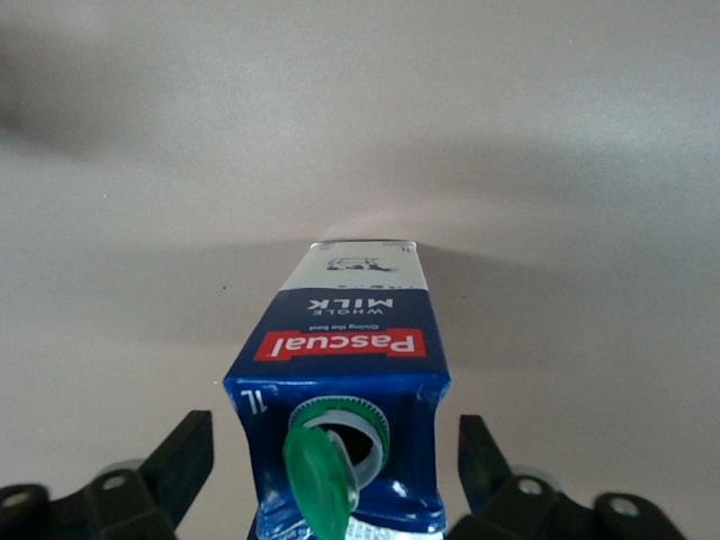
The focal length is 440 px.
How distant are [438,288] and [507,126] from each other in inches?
4.62

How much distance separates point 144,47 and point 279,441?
266mm

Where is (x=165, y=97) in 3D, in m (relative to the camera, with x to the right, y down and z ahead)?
(-0.129, -0.116, 0.282)

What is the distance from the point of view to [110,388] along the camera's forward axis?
349 millimetres

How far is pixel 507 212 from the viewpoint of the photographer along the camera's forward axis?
29.5 cm

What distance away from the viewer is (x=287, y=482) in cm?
13.3

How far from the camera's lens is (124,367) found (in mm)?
343

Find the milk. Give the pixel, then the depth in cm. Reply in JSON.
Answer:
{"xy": [342, 372], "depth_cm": 12.9}

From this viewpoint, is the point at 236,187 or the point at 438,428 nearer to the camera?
the point at 236,187

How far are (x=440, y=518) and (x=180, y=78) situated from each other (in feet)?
0.936

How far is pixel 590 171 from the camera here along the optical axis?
0.285 metres

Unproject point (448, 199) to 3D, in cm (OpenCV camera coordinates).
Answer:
(5.7, -5.1, 29.4)

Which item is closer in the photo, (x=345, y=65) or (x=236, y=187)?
(x=345, y=65)

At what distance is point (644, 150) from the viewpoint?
28.0 cm

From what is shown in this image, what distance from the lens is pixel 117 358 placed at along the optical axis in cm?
34.0

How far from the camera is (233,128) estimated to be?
0.938 feet

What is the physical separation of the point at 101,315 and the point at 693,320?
0.439m
